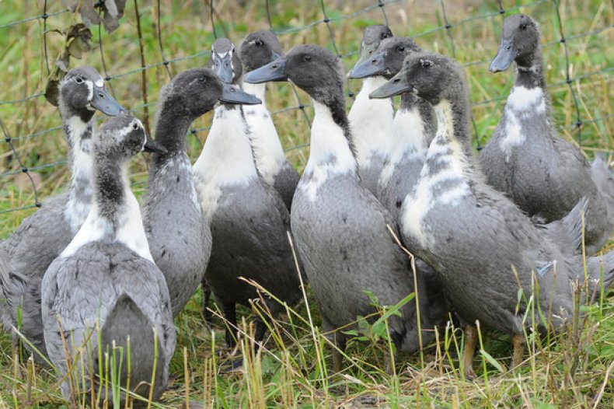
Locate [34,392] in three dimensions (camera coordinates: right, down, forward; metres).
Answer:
(-1.21, 0.84, 9.45)

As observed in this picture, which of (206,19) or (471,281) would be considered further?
(206,19)

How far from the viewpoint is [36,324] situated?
9.95 meters

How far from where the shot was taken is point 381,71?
11.0m

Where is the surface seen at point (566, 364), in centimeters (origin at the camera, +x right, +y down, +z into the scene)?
(100, 62, 817)

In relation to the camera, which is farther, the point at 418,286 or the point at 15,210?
the point at 15,210

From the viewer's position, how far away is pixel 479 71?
16.0 m

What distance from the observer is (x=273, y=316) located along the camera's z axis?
1113 cm

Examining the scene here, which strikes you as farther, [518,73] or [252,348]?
[518,73]

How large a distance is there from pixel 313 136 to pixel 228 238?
0.99 metres

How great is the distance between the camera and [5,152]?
1491 cm

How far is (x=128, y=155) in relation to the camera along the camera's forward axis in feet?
30.9

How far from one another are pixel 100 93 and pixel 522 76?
230cm

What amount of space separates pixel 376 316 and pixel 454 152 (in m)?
0.89

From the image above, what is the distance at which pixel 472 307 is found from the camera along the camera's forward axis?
968 cm

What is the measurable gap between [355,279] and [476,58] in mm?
6669

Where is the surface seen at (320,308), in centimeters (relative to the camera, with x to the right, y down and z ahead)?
(6, 50, 1012)

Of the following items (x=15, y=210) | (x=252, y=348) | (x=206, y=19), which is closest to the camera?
(x=252, y=348)

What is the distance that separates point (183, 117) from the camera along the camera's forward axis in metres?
10.3

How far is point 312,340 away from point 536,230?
1434 mm

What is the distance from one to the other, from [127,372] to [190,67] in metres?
8.41

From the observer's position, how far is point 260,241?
10695 mm

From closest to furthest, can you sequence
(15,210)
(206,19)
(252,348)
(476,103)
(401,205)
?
(252,348) < (401,205) < (15,210) < (476,103) < (206,19)
